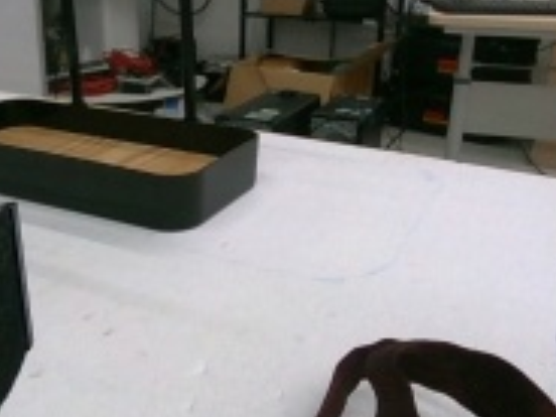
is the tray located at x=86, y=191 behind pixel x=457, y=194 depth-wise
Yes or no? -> No.
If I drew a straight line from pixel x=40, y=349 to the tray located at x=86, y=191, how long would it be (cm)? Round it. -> 13 centimetres.
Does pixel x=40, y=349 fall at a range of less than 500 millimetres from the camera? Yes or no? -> Yes.
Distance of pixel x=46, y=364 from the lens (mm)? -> 219 millimetres.
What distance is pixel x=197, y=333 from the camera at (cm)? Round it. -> 24 centimetres.
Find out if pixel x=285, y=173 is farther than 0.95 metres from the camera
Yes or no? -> No.
